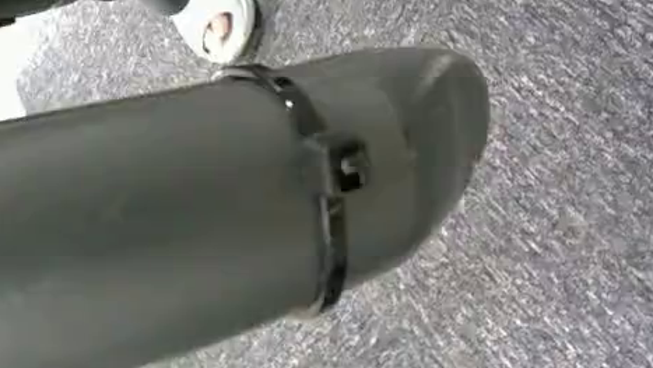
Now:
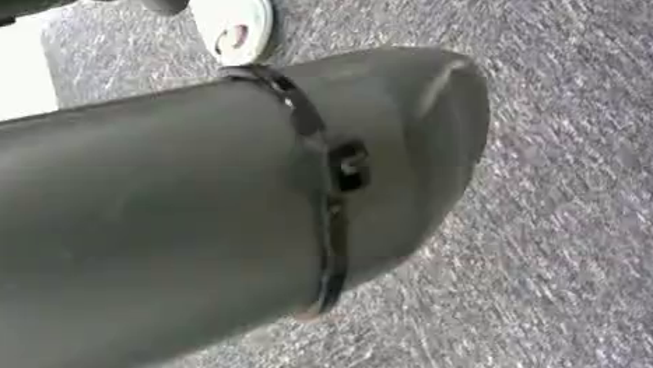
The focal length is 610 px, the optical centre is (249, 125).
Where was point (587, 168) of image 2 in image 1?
[551, 118]
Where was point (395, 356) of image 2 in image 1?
[399, 337]
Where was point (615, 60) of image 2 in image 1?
[560, 12]
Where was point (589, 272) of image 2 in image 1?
[568, 217]
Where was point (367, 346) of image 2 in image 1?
[371, 332]
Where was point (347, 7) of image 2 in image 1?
[306, 6]
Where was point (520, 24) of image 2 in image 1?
out of view
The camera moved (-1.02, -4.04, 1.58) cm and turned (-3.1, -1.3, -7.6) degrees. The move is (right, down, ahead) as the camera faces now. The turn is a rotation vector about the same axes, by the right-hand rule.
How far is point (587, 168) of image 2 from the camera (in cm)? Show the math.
Same point in image 1: (551, 118)
Lens distortion: small
With the camera's turn undone = (551, 118) rotated by (3.1, 1.3, 7.6) degrees = (569, 126)
Shift in y = 126 - 168 = -42 px
Pixels from centre = 126 - 125 = 1 px
Depth = (focal length · move down - pixels from centre · move ahead) / shift = (610 · (-4.04) - 1 · 1.58) / (-42) = (-2464.4 - 1.58) / (-42) = -2465.98 / (-42) = 58.7 cm
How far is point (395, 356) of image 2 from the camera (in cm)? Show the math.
Same point in image 1: (399, 337)
Lens distortion: small
With the camera's turn undone = (399, 337) rotated by (3.1, 1.3, 7.6) degrees = (384, 320)
Shift in y = 320 - 356 = -36 px
Pixels from centre = 320 - 125 = 195 px
Depth = (focal length · move down - pixels from centre · move ahead) / shift = (610 · (-4.04) - 195 · 1.58) / (-36) = (-2464.4 - 308.1) / (-36) = -2772.5 / (-36) = 77.0 cm
